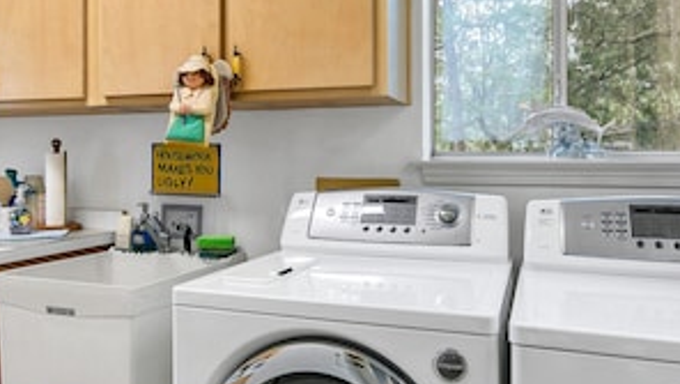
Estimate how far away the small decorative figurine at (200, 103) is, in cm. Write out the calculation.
Edge pixels: (201, 51), (201, 143)
True size ≈ 26.9 cm
Size in pixels = 143 - 51 = 92 px
Focal length ≈ 610 px
Distance from the camera = focal length × true size / size in pixels = 610 × 26.9 / 92 = 178.4 cm
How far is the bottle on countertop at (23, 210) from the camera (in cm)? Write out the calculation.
Edge pixels: (23, 180), (20, 232)
True size ≈ 19.7 cm
Size in pixels = √((23 - 20)² + (232 - 180)²) = 52 px
Distance from the camera = focal length × true size / size in pixels = 610 × 19.7 / 52 = 231.1 cm
